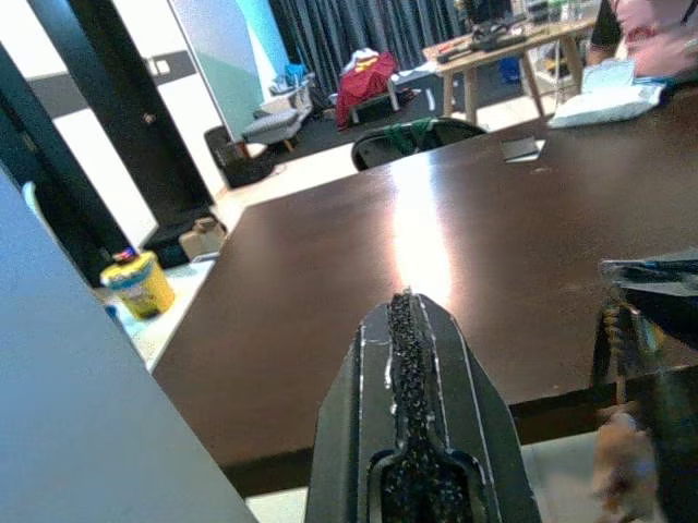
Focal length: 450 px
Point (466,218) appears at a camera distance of 23.9 inches.
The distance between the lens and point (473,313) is 17.0 inches.
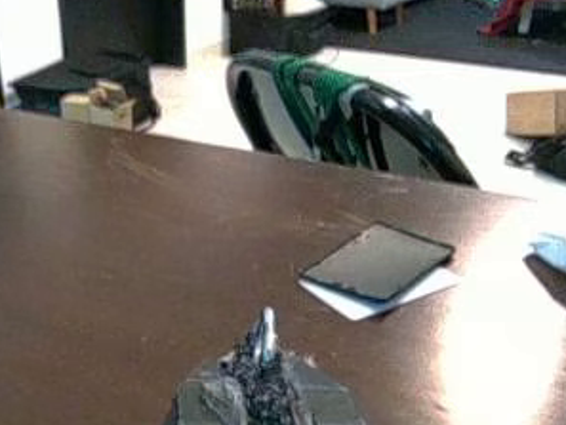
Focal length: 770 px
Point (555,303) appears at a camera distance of 17.2 inches.
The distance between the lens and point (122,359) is 14.5 inches.
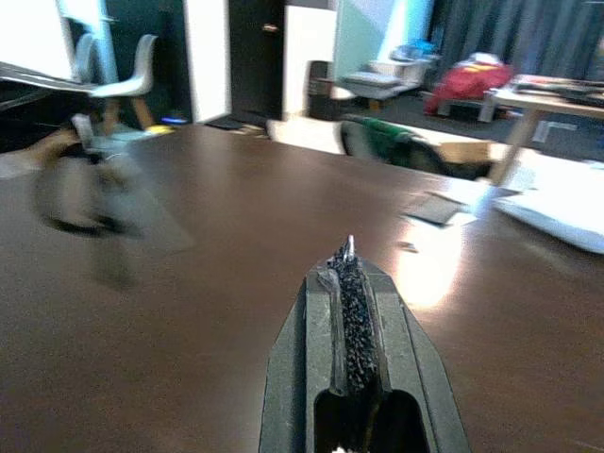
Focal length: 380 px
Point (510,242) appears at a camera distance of 17.4 inches.
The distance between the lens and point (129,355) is 10.7 inches.
